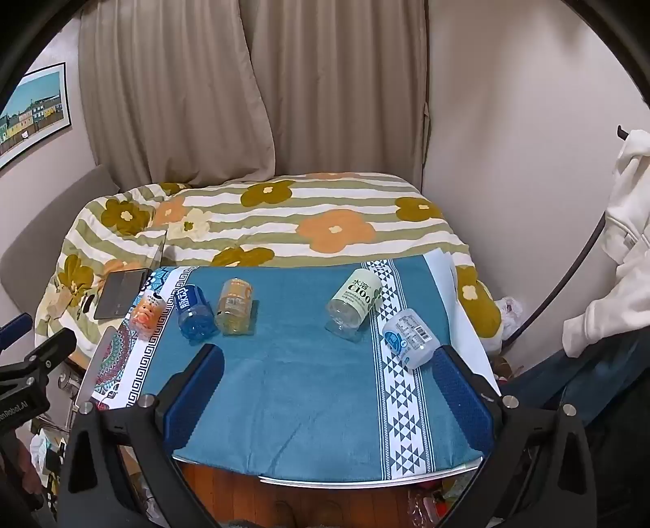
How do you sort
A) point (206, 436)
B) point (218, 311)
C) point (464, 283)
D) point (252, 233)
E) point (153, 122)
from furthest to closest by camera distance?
point (153, 122) → point (252, 233) → point (464, 283) → point (218, 311) → point (206, 436)

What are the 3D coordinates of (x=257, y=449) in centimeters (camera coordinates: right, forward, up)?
(-9.1, 26.4, -22.9)

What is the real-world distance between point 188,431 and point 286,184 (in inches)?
49.66

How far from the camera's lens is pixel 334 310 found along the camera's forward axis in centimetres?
39.1

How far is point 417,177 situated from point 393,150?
230mm

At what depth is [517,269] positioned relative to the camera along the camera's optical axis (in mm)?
693

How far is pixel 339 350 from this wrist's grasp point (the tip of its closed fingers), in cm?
26.4

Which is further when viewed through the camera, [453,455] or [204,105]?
[204,105]

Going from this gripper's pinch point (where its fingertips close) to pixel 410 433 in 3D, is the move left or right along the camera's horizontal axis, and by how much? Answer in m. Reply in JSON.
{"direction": "right", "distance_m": 0.114}

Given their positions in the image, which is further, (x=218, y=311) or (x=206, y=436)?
(x=218, y=311)

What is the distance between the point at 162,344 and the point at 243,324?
0.588 ft

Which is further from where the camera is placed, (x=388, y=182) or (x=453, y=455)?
(x=388, y=182)

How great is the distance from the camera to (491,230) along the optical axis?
83.2 cm

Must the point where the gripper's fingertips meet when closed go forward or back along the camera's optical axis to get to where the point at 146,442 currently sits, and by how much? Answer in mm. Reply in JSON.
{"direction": "back", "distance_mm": 83}

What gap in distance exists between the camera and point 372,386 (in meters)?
0.332

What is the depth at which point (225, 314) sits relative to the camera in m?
0.367

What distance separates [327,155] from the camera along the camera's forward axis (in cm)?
140.0

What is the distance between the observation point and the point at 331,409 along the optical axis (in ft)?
1.018

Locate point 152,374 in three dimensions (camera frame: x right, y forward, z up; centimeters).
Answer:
(-30.5, 33.6, -17.2)

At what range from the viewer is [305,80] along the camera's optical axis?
41.77 inches

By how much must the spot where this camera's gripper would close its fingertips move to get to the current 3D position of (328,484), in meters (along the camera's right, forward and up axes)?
(0.003, 0.100, -0.221)

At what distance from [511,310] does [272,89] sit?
1.525 metres

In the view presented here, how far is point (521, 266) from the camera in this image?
67.1 centimetres

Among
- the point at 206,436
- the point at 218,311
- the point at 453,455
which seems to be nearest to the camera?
the point at 453,455

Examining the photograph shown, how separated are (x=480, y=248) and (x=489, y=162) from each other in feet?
1.223

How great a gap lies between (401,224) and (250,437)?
88.5 cm

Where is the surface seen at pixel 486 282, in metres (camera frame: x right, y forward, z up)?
(0.677, 0.894, -0.023)
